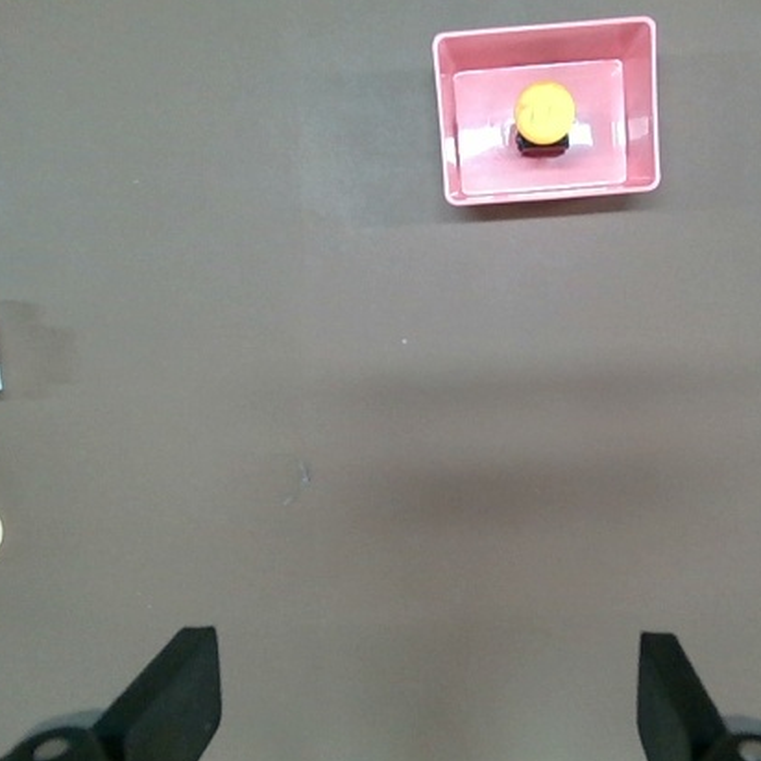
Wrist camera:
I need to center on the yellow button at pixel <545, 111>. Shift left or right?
right
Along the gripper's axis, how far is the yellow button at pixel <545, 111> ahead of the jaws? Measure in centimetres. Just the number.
31.5
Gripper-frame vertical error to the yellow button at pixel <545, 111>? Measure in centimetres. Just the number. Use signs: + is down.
-20.2
